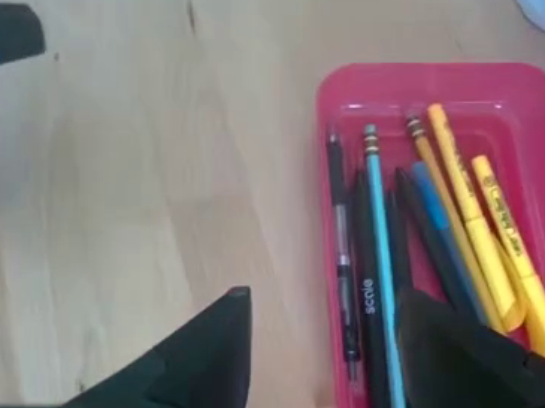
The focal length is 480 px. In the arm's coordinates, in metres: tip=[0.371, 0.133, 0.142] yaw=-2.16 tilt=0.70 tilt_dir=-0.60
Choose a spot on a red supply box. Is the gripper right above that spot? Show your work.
Red supply box: pixel (480, 251)
Going straight down, the gripper lands at: (297, 371)
Gap right in the picture ≈ 0.103 m
Gap up in the picture ≈ 0.064 m
Picture right, in the arm's axes = (cos(yaw), sin(yaw)) = (cos(-2.16), sin(-2.16)) = (-0.556, -0.831)
Picture up, in the arm's axes = (-sin(yaw), cos(yaw)) = (0.831, -0.556)
Move = gap right * picture right + gap up * picture up = 0.103 * (-0.556, -0.831) + 0.064 * (0.831, -0.556) = (-0.004, -0.121) m
New position = tip + move = (0.371, 0.133) + (-0.004, -0.121) = (0.367, 0.012) m
Distance to move = sqrt((-0.004)^2 + (-0.121)^2) = 0.121 m
Lined up (within 0.02 m)? 0.121 >= 0.02, so no
